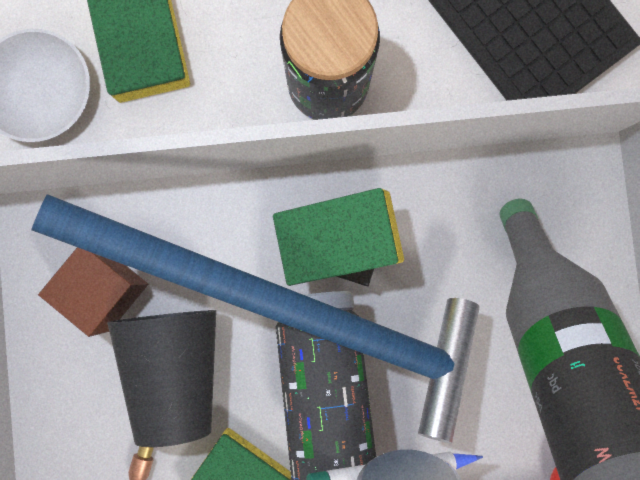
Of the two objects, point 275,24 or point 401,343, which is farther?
point 275,24

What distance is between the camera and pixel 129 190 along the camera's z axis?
597 mm

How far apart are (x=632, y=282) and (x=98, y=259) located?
47.3cm

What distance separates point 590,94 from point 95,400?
19.23 inches

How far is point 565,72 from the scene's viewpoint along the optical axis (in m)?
0.588

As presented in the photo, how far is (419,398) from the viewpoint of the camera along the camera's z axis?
586 millimetres

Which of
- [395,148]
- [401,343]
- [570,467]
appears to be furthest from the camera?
[395,148]

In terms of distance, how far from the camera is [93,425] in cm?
58.5

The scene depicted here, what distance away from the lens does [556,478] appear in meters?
0.548

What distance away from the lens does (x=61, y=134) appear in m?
0.603

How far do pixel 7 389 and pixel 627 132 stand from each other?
60.4 centimetres

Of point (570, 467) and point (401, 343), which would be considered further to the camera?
point (401, 343)

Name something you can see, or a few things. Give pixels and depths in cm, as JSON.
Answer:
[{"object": "hammer", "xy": [283, 305], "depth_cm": 45.1}, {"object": "cup", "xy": [167, 375], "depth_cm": 50.6}]

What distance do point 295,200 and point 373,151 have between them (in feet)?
0.277

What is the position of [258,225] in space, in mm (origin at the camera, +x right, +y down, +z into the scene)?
(-56, -13, 595)

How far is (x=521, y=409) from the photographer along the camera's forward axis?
23.05 inches

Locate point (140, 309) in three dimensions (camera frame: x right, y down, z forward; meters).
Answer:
(-0.164, 0.063, 0.591)

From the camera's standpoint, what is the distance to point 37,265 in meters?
0.594
